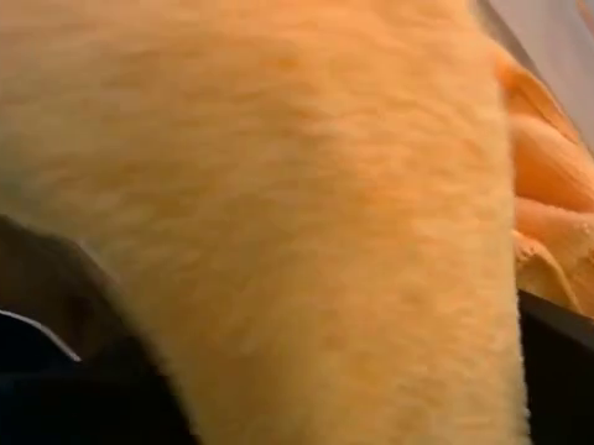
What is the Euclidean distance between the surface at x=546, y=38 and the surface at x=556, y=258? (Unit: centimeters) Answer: 10.2
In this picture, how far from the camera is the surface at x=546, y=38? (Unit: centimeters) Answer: 15.4
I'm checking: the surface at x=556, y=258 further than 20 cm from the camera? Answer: no
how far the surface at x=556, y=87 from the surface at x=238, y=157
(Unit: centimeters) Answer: 15.8
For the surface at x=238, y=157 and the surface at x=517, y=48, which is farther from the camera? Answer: surface at x=517, y=48
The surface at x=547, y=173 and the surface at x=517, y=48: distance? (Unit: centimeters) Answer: 7.8
